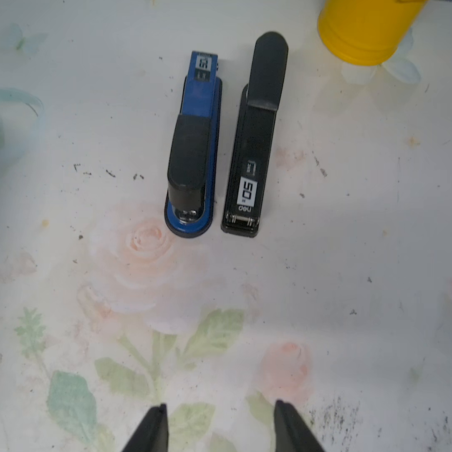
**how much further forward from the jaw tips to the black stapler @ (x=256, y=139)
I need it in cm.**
17.4 centimeters

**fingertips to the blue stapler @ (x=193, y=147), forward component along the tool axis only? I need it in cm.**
15.2 centimeters

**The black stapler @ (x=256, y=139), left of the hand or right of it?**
Right

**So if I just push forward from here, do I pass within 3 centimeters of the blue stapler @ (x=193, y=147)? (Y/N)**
N

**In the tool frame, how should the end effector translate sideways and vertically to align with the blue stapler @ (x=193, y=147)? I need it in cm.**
Left by 1.4 centimeters; up by 6.1 centimeters

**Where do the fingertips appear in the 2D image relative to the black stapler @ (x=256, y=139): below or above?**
Below

